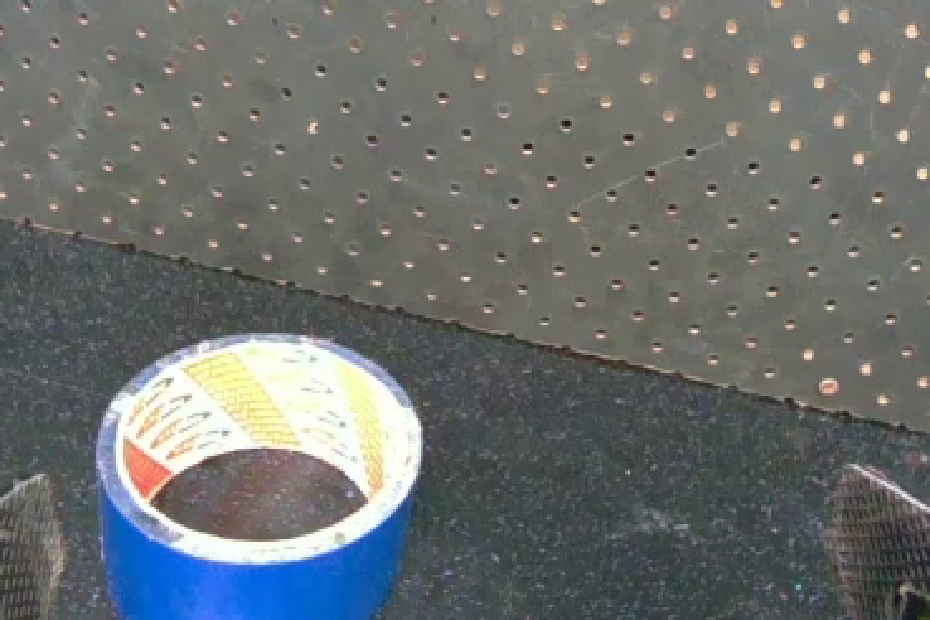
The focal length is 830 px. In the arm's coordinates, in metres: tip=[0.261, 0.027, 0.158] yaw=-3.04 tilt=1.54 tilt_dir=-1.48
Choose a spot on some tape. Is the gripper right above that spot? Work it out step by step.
Tape: pixel (258, 500)
Going straight down, the gripper lands: below the picture
Offset right in the picture ~ -0.040 m
Offset up in the picture ~ 0.123 m
Picture right, in the arm's axes = (cos(yaw), sin(yaw)) = (cos(-3.04), sin(-3.04)) = (-0.995, -0.101)
Picture up, in the arm's axes = (-sin(yaw), cos(yaw)) = (0.101, -0.995)
Move = offset right * picture right + offset up * picture up = -0.040 * (-0.995, -0.101) + 0.123 * (0.101, -0.995) = (0.052, -0.118) m
Goal = tip + move = (0.261, 0.027) + (0.052, -0.118) = (0.313, -0.091) m
Distance to move = sqrt(0.052**2 + (-0.118)**2) = 0.129 m
Lined up (within 0.02 m)? 0.129 >= 0.02, so no
